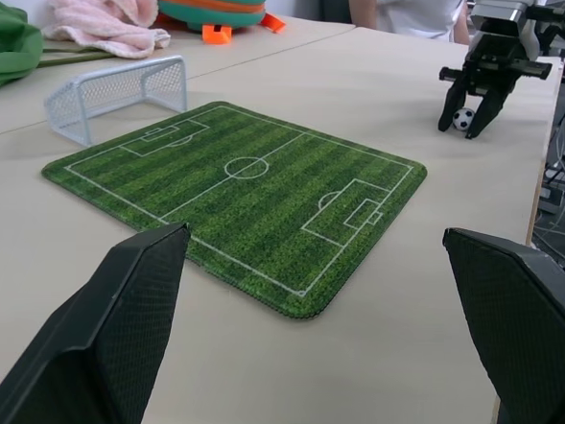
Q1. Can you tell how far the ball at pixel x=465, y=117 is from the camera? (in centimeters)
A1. 38.4 centimeters

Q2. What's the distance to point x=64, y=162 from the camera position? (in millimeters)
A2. 297 millimeters

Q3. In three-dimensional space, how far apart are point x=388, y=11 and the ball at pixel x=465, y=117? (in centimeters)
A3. 94.1 centimeters

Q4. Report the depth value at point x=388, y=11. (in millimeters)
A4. 1156 millimeters

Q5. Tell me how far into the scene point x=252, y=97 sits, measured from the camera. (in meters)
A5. 0.441 meters

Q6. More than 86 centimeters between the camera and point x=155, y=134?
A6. no

